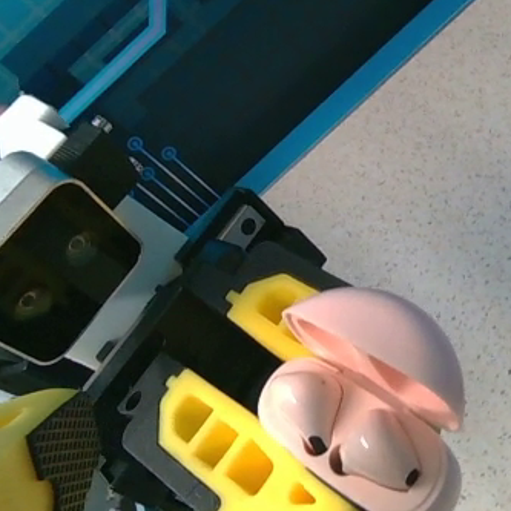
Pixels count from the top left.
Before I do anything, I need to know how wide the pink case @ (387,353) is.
It's about 41 millimeters across.
